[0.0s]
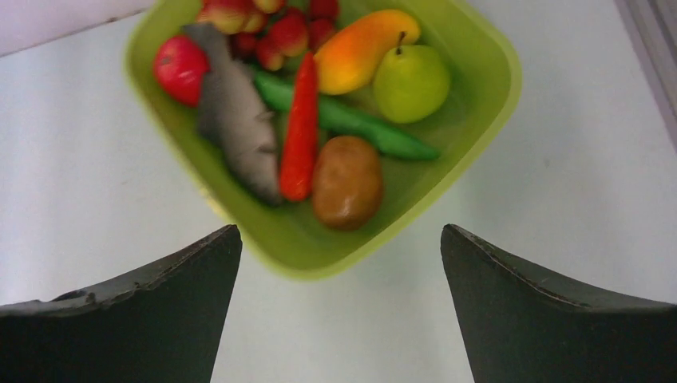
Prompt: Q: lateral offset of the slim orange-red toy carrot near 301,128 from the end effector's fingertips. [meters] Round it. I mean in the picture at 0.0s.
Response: Left 0.04 metres.

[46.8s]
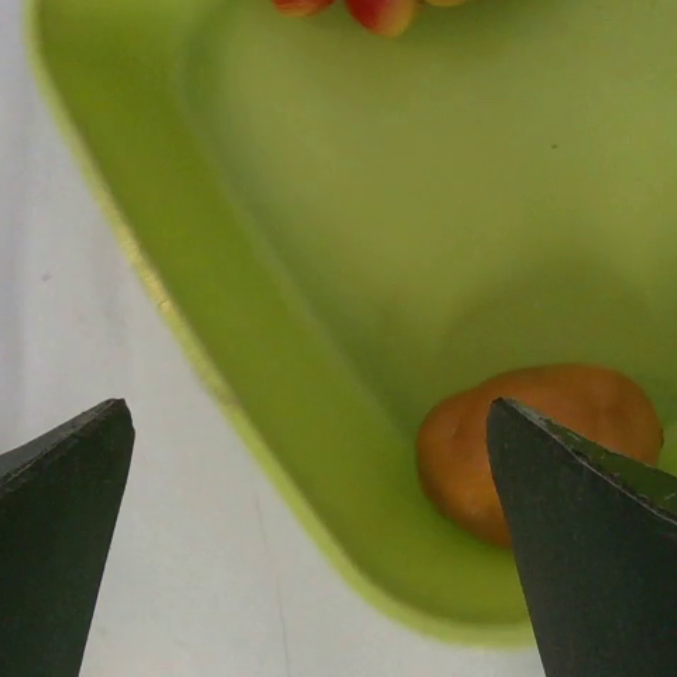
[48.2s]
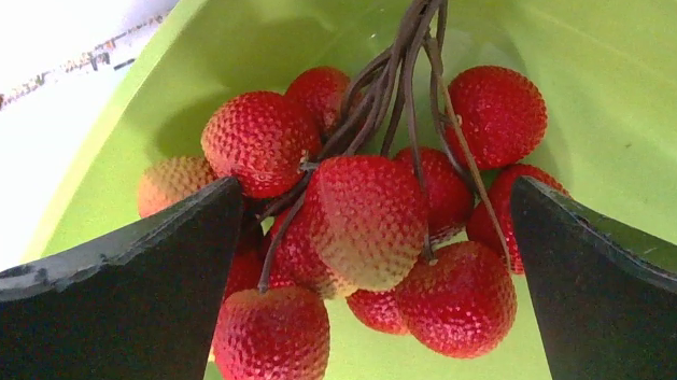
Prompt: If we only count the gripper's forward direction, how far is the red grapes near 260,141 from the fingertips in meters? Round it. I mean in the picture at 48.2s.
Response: Roughly 0.01 metres.

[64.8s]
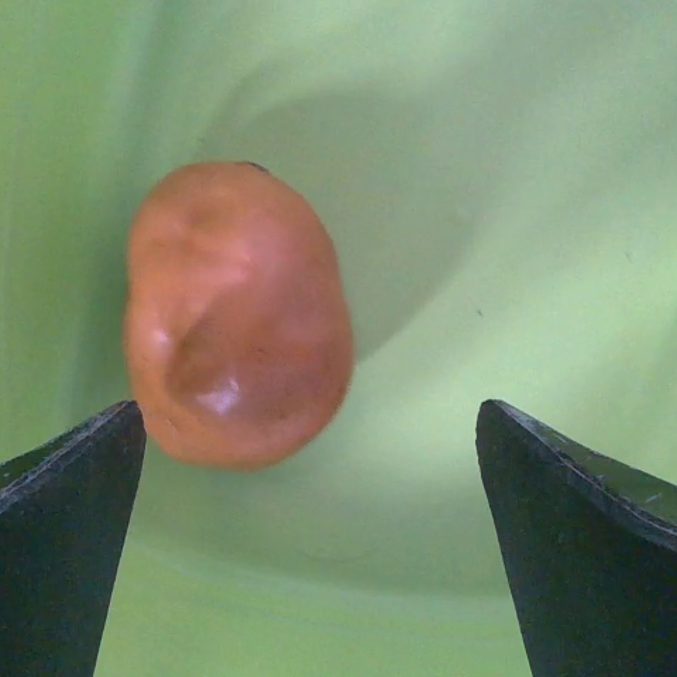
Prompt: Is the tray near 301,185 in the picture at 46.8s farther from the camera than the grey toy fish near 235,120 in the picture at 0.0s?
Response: No.

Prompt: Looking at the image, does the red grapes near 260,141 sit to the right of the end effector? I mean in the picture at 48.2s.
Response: No.

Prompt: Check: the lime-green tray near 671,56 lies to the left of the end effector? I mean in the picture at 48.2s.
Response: No.

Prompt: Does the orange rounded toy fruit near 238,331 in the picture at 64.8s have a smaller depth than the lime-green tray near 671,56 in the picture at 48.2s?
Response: No.

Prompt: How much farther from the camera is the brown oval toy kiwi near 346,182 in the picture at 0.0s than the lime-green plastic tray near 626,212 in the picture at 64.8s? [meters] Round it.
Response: 0.09 metres.

